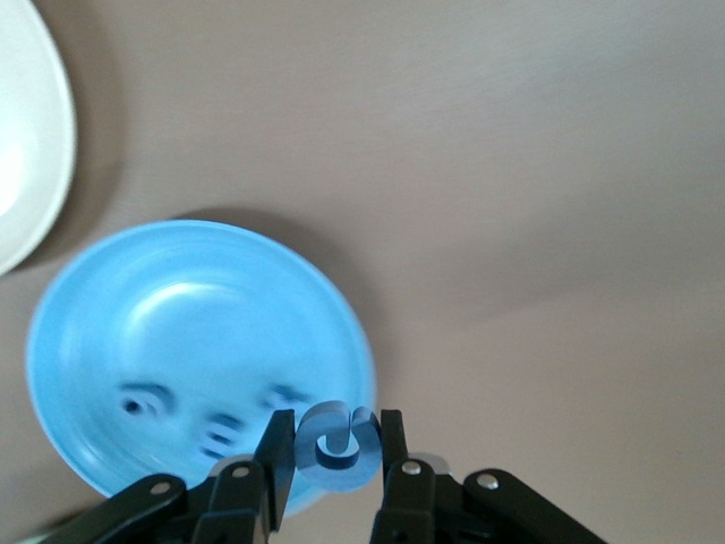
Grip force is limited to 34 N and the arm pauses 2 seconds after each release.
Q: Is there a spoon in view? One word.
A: No
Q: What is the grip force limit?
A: The grip force limit is 34 N.
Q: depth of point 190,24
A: Around 23 cm.
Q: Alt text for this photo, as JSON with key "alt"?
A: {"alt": "A black gripper holds a blue curved letter-like piece over a blue plate, with part of a white plate nearby."}
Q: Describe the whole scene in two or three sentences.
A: A black two-fingered gripper holds a curved blue piece near the edge of a round blue plate. More small blue pieces lie on the plate, and part of a white plate shows at the upper left. The surface beneath is plain and greyish-beige.
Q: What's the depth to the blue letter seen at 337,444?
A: Around 15 cm.
